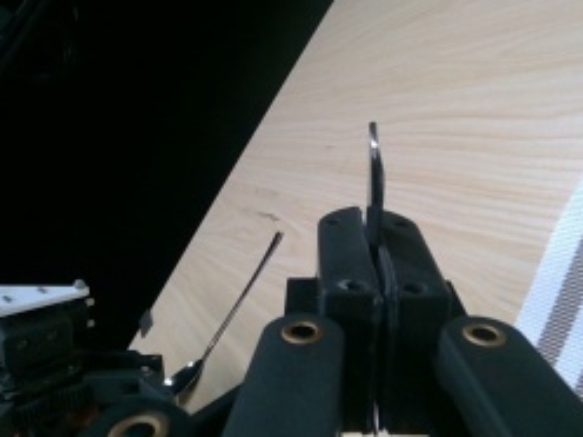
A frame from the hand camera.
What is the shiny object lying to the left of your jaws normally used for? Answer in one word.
Eating
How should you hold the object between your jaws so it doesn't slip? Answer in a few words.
Firmly, without letting it twist.
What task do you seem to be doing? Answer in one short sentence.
I seem to be picking up or moving metal cutlery at a table.
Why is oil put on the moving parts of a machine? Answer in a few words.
To reduce friction and wear.
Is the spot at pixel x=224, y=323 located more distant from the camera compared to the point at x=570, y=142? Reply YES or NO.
YES
